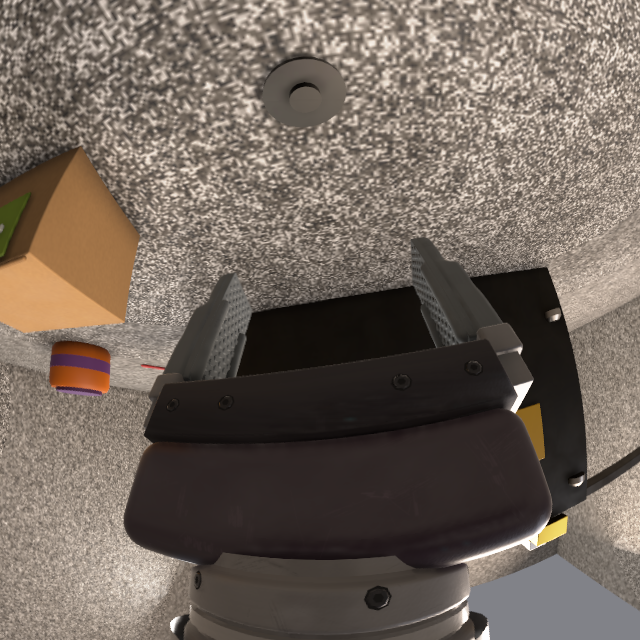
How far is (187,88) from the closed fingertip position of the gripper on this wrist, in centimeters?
20.2

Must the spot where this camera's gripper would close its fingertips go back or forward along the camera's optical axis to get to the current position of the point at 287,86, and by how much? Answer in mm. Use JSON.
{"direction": "forward", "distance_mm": 19}

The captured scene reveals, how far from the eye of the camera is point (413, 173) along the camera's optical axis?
0.289 metres

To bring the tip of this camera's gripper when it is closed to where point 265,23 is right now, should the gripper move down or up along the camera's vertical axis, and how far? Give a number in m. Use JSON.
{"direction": "up", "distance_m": 0.189}

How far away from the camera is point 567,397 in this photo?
18.11 inches

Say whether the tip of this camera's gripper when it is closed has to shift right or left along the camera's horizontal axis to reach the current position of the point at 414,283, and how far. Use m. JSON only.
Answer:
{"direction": "right", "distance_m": 0.048}

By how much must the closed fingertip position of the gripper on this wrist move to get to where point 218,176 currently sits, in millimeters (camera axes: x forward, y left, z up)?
(113, 113, 132)

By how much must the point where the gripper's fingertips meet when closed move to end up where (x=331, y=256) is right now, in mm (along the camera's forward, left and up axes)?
(308, -16, 82)

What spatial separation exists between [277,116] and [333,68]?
0.216ft

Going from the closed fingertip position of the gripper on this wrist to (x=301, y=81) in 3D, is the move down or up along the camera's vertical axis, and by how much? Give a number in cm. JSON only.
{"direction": "up", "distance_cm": 16.7}

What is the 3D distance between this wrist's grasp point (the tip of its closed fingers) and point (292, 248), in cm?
29.0

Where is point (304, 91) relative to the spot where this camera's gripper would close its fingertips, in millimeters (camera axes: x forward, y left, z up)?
(18, 15, 155)

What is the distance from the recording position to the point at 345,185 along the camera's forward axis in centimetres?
30.5

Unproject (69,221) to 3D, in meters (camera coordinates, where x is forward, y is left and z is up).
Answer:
(0.175, 0.231, 0.091)

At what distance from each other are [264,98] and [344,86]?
6.7 centimetres

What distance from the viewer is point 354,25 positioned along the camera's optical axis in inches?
4.91

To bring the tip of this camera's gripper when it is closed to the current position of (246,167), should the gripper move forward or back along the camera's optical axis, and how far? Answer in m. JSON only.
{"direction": "forward", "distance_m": 0.109}

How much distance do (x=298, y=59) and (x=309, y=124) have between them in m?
0.067

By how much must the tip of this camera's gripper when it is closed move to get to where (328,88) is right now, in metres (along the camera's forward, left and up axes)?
(0.025, -0.004, 0.166)

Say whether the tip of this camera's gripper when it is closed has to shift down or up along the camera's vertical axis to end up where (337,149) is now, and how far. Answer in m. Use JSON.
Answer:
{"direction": "up", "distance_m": 0.151}
